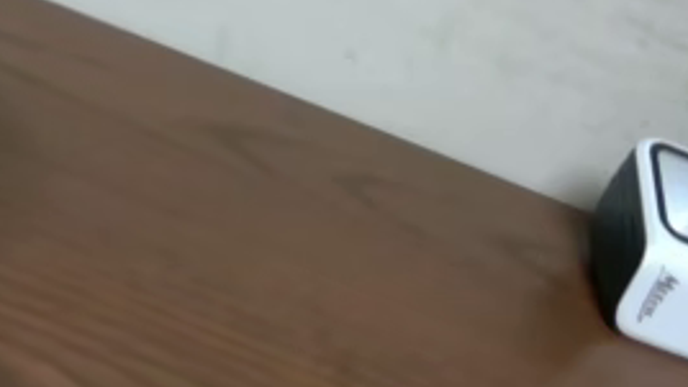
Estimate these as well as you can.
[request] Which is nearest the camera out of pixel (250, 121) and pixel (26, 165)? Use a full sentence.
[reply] Between pixel (250, 121) and pixel (26, 165), the lens is nearest to pixel (26, 165).
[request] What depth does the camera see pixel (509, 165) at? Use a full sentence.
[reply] From the lens, pixel (509, 165) is about 64.1 cm away.
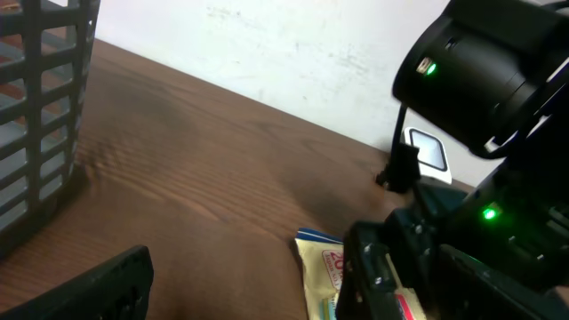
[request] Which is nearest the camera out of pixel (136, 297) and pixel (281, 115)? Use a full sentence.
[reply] Between pixel (136, 297) and pixel (281, 115), the lens is nearest to pixel (136, 297).
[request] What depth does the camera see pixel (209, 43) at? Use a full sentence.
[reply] From the lens, pixel (209, 43) is about 55.6 cm away.
